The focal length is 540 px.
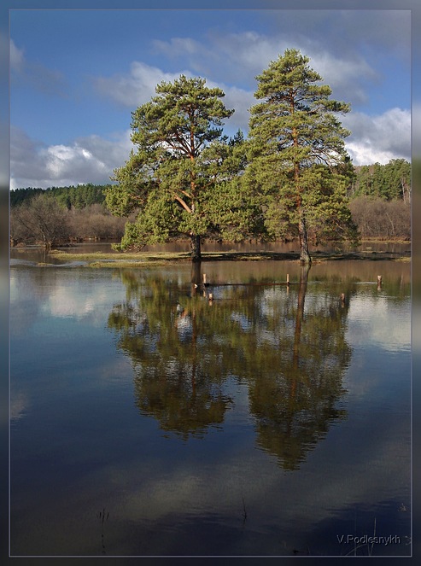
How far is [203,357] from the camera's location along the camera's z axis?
1864 centimetres

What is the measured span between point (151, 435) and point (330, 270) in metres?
37.8

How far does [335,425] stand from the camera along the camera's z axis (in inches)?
501

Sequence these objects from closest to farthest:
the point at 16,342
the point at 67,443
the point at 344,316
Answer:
the point at 67,443 → the point at 16,342 → the point at 344,316

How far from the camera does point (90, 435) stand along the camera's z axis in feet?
40.1

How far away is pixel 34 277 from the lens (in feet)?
138

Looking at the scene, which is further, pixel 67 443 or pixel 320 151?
pixel 320 151

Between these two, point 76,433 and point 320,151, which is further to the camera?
point 320,151

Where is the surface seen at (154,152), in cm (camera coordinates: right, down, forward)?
(-576, -1335, 5509)

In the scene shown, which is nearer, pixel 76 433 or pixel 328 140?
pixel 76 433

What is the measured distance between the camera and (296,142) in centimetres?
5281

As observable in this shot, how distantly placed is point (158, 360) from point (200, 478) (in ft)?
26.8

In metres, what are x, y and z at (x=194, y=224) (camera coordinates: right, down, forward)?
(-1.59, -5.77, 52.81)

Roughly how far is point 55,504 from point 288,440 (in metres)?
5.05

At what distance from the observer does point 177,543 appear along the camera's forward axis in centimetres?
848

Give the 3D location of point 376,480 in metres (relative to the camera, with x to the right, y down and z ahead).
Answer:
(3.20, 3.81, 10.41)

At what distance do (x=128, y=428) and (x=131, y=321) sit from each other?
40.8 feet

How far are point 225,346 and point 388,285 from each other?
20280 millimetres

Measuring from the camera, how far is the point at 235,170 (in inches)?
2169

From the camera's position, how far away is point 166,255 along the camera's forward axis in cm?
6341

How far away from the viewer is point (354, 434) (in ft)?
40.2

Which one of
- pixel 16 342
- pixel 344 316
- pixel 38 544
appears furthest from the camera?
pixel 344 316

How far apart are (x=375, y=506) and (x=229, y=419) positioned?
428 centimetres
